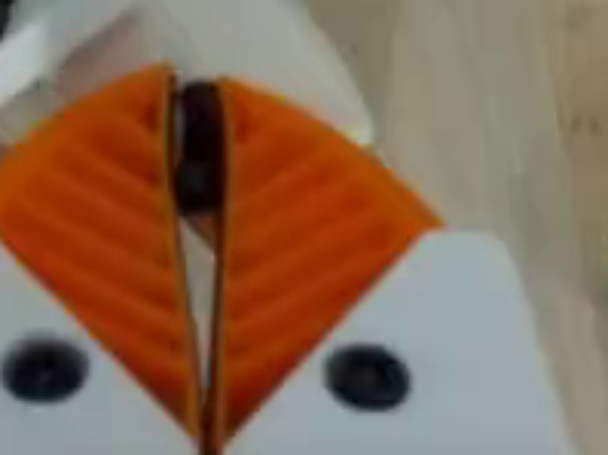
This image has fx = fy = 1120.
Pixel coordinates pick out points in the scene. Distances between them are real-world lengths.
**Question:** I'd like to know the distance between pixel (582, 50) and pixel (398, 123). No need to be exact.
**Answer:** approx. 7 centimeters

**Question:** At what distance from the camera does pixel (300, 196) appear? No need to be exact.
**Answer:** approx. 17 centimeters

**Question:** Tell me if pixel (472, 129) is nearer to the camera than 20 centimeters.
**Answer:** no

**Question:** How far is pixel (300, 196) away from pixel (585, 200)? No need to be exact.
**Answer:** approx. 27 centimeters

